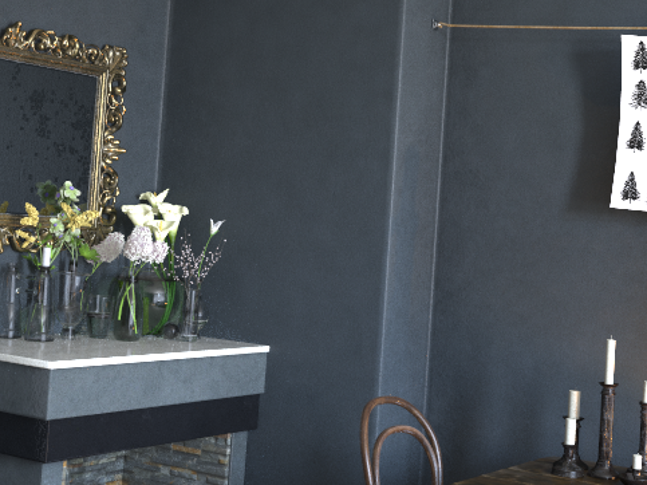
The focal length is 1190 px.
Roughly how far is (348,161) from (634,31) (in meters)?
1.07

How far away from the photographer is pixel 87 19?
14.3 feet

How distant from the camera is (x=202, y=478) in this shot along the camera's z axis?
4.35 m

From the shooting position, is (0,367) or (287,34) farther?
(287,34)

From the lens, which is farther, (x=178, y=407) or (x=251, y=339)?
(x=251, y=339)

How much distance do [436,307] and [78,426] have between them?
1322 mm

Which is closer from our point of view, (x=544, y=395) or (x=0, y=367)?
(x=0, y=367)

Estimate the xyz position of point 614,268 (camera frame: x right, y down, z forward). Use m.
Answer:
(0.96, 0.09, 3.86)

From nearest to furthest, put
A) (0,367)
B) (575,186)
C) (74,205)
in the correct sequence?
1. (0,367)
2. (575,186)
3. (74,205)

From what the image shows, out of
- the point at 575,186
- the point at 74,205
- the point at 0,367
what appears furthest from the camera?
the point at 74,205

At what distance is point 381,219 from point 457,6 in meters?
0.85

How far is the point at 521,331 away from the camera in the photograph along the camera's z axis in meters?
4.06

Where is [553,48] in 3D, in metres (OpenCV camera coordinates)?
(0.79, -0.66, 4.01)

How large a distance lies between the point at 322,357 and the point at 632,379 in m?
1.07

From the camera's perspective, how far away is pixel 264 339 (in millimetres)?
4340

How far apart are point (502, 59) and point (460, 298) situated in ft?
2.81

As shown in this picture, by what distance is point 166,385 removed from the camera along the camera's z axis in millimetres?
3933

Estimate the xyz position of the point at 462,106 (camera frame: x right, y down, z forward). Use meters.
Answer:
(0.50, -0.49, 4.22)

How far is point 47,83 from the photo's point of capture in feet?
13.8

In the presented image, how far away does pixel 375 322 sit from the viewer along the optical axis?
406cm

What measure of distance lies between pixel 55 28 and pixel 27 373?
4.27 ft

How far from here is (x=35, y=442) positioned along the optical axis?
11.8 ft

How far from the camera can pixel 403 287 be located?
412 cm
